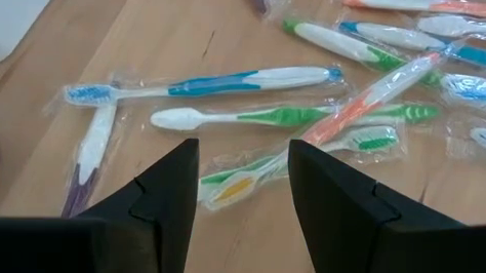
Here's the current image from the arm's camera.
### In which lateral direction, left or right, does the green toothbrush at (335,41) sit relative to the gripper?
right

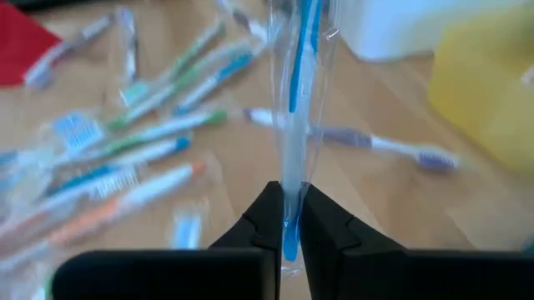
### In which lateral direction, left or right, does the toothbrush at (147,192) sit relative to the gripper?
left

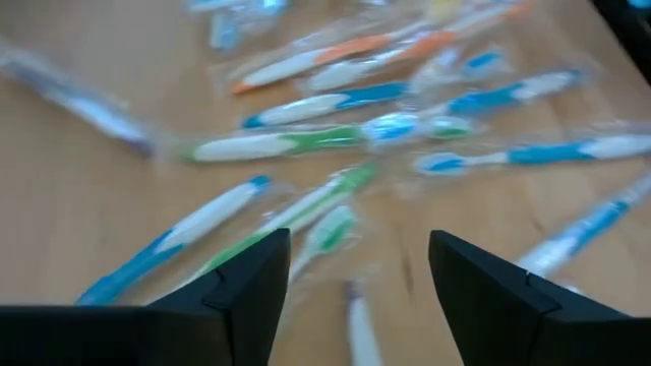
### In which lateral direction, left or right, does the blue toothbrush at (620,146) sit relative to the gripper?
right

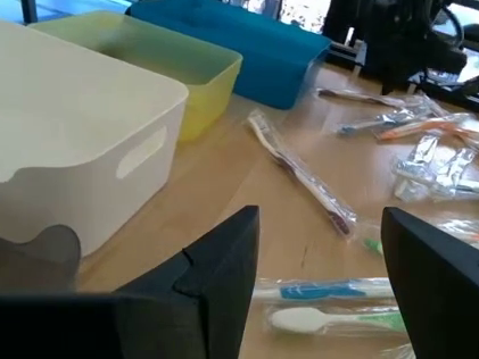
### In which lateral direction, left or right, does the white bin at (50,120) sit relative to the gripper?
left

